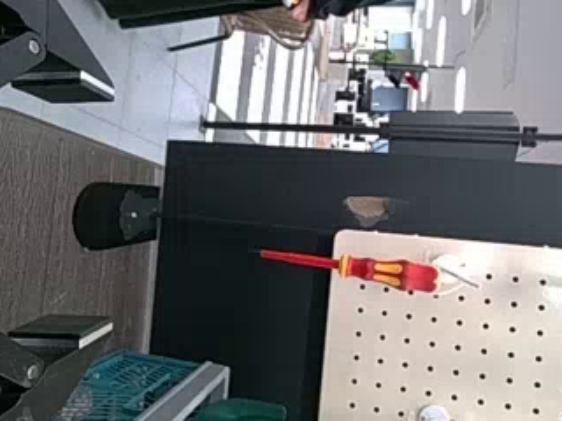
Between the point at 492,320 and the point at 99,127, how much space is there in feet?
5.42

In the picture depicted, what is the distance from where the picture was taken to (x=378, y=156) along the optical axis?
0.53 metres

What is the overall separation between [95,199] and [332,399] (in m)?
0.38

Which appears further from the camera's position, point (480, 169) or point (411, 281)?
point (480, 169)

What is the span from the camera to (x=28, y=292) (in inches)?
14.64

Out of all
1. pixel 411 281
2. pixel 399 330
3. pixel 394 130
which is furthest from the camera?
pixel 394 130

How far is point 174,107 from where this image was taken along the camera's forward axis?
2236 mm

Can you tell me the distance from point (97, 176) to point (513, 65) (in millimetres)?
4831

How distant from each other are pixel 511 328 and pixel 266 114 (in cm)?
350.2

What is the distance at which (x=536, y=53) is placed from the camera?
3841 mm

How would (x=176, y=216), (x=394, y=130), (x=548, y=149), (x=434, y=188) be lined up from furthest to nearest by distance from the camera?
(x=548, y=149)
(x=394, y=130)
(x=176, y=216)
(x=434, y=188)

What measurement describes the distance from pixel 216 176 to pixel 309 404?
347 millimetres

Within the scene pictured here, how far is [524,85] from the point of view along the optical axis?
4016mm

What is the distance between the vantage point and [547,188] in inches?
18.91

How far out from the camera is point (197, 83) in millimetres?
2484

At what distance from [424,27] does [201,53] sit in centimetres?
361.5

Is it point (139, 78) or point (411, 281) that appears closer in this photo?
point (411, 281)

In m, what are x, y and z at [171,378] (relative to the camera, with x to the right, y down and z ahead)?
(-0.127, 0.195, 0.440)

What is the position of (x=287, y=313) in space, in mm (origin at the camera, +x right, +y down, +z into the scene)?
(9, 143, 528)

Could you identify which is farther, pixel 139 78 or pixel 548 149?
pixel 548 149

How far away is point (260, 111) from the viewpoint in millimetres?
3594

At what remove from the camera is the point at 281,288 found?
532 mm

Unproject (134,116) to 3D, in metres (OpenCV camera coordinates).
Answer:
(-0.726, -0.467, 1.878)
